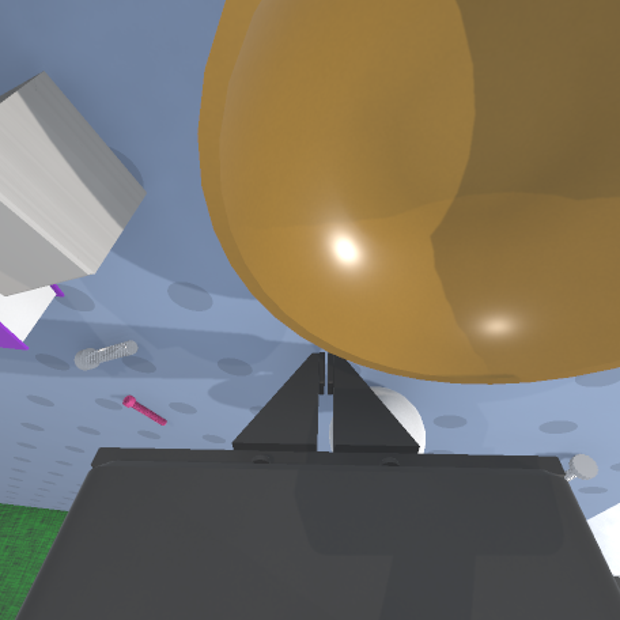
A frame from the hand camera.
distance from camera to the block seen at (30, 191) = 7 cm
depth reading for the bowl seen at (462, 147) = 8 cm
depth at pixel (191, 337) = 16 cm
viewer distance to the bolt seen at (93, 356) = 17 cm
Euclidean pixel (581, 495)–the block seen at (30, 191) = 33 cm
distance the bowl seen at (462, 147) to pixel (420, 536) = 8 cm
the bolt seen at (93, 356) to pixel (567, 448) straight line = 23 cm
